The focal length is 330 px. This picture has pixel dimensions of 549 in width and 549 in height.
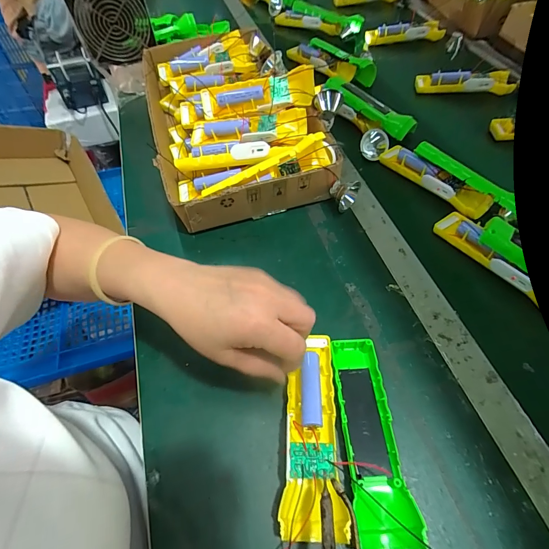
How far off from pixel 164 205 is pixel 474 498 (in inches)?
18.35

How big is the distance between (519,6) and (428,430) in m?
0.802

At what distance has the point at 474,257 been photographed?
0.398 m

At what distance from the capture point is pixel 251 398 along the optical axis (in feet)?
1.050

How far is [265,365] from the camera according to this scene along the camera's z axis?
257 mm

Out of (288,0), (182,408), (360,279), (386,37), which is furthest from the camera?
(288,0)

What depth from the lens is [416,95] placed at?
2.062 ft

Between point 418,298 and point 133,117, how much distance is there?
0.565 metres

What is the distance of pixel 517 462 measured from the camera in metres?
0.283

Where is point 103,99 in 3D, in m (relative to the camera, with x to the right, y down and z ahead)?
(-0.474, -0.482, 0.922)

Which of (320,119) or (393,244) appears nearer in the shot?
(393,244)

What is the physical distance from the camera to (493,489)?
274mm

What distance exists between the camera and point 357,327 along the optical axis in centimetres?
35.5

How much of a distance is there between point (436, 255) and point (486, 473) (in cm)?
25.5

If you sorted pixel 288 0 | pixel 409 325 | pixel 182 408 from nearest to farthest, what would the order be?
pixel 182 408
pixel 409 325
pixel 288 0

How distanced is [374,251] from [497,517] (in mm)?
270

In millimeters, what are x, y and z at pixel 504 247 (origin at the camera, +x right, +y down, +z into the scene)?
(249, -29, 361)

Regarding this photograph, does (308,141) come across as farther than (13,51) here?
No

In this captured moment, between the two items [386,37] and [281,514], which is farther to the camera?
[386,37]

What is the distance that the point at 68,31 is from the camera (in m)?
0.920

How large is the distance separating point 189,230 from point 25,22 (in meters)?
0.875

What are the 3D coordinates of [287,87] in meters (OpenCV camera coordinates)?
(0.018, -0.260, 0.466)

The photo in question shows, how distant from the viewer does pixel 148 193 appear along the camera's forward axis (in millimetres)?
484
